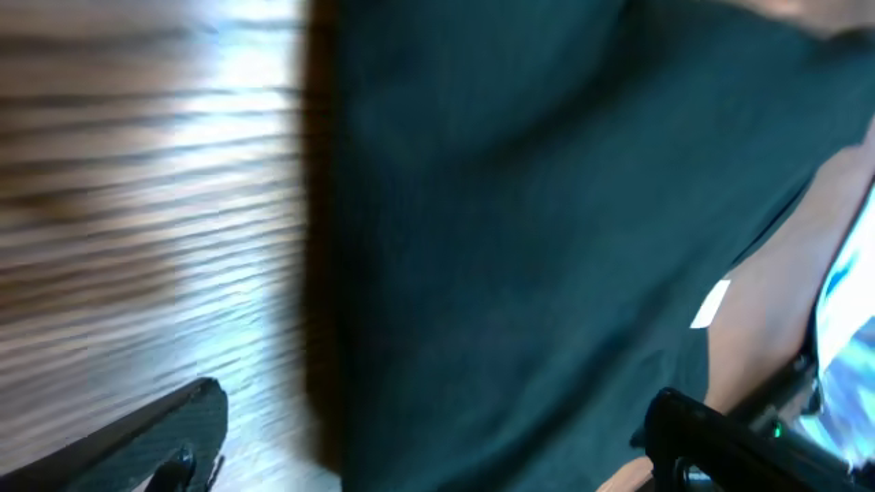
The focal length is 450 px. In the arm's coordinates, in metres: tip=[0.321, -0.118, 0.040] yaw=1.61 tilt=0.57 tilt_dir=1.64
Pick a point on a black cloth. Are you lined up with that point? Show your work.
Black cloth: pixel (490, 137)
Spot straight below the gripper: (376, 333)
Gap right in the picture ≈ 0.036 m
Gap up in the picture ≈ 0.047 m
Picture right, in the arm's axes = (cos(yaw), sin(yaw)) = (cos(1.61), sin(1.61)) = (-0.039, 0.999)
Picture up, in the arm's axes = (-sin(yaw), cos(yaw)) = (-0.999, -0.039)
Move = gap right × picture right + gap up × picture up = 0.036 × (-0.039, 0.999) + 0.047 × (-0.999, -0.039) = (-0.048, 0.034) m
New position = tip + move = (0.321, -0.118) + (-0.048, 0.034) = (0.273, -0.084) m
Length of the move = √((-0.048)² + 0.034²) = 0.059 m
Lined up (within 0.02 m)? 0.059 ≥ 0.02, so no
